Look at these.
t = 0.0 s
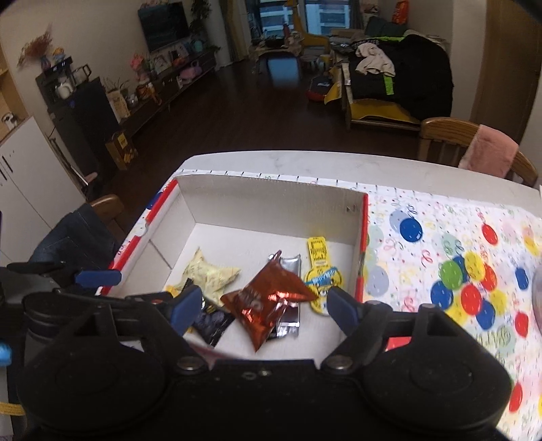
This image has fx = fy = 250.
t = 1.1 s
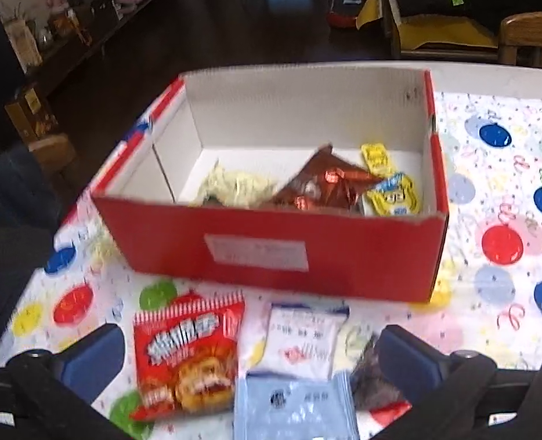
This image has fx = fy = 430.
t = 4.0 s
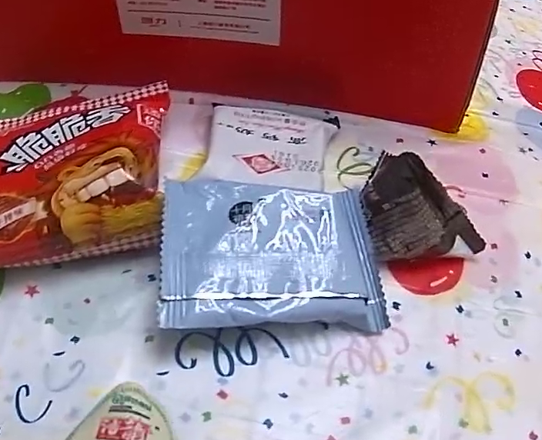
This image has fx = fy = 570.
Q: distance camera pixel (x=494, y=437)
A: 0.20 m from the camera.
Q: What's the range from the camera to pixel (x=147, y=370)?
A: It's about 0.20 m away.
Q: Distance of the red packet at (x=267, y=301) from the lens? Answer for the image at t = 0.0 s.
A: Approximately 0.26 m.
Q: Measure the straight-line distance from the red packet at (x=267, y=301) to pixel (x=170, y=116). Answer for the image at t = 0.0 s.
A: Roughly 3.00 m in a straight line.
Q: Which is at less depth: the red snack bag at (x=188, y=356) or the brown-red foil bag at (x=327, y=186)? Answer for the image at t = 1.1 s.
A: That would be the red snack bag.
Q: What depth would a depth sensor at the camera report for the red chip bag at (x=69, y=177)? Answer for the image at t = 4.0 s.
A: Around 0.22 m.
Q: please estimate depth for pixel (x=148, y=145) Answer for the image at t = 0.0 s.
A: Looks like 2.24 m.
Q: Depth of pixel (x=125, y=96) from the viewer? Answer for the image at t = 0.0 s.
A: Roughly 2.15 m from the viewpoint.
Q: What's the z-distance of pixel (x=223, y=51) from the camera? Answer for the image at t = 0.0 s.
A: 3.62 m.
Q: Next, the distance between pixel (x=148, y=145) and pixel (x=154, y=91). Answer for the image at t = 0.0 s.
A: Looks like 0.77 m.
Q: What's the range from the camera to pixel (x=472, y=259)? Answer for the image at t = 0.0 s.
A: Somewhere near 0.31 m.
